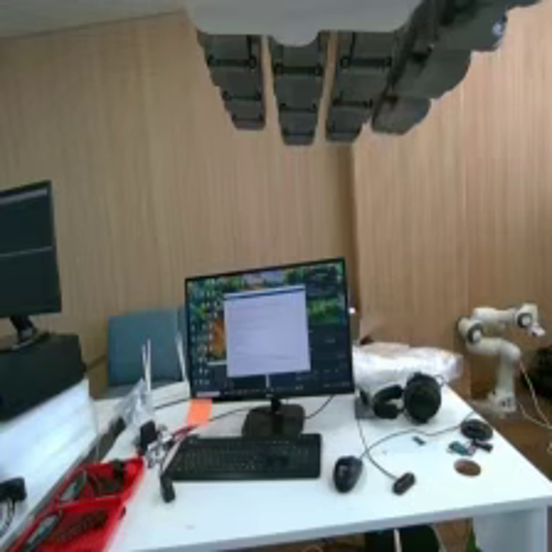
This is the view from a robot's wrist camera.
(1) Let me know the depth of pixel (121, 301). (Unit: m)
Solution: 2.69 m.
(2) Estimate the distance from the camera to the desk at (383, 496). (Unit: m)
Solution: 0.77 m.
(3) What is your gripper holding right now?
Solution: Nothing
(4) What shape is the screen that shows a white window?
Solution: Rectangular
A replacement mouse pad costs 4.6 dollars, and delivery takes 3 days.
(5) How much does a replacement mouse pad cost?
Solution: 4.6 dollars
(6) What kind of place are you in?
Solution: You are in an office or lab workspace with wood-panelled walls.
